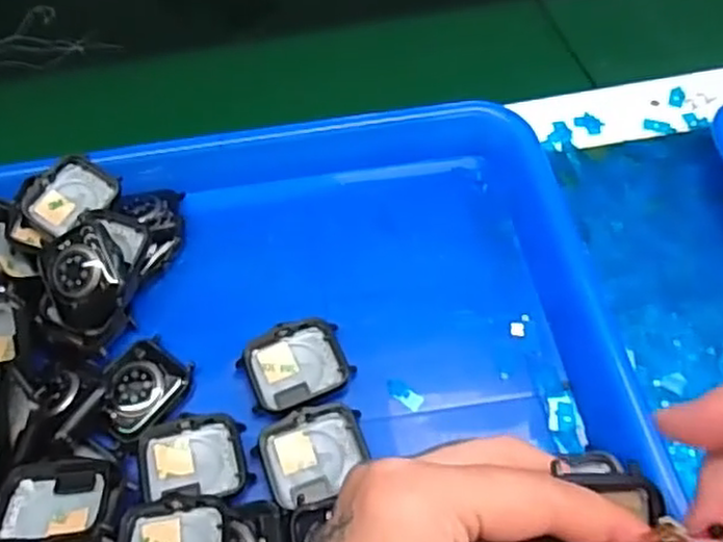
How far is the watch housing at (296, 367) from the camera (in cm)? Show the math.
Edges: (249, 383), (340, 346)
Physical span ~ 4.5 cm
Span in the image = sqrt((340 - 249)**2 + (383 - 346)**2) = 98 px
Focal length ~ 720 px
Depth = focal length * physical span / span in the image = 720 * 4.5 / 98 = 33.1 cm
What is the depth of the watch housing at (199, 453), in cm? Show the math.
Edges: (138, 459), (245, 459)
Physical span ~ 4.6 cm
Span in the image = 245 - 138 = 107 px
Depth = focal length * physical span / span in the image = 720 * 4.6 / 107 = 31.0 cm
